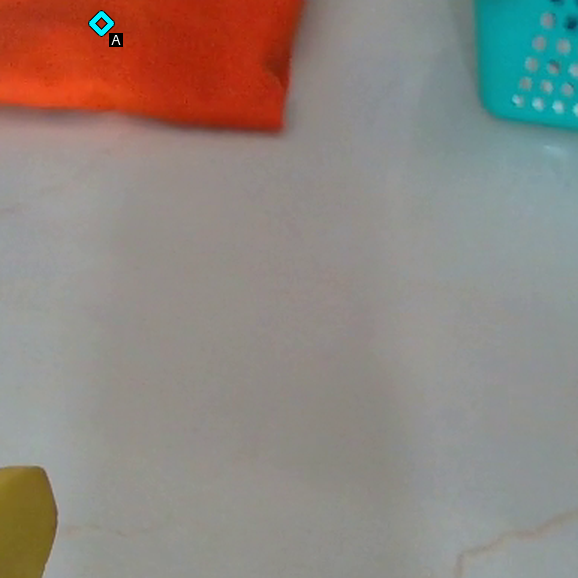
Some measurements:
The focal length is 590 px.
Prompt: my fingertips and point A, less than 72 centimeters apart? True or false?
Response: True

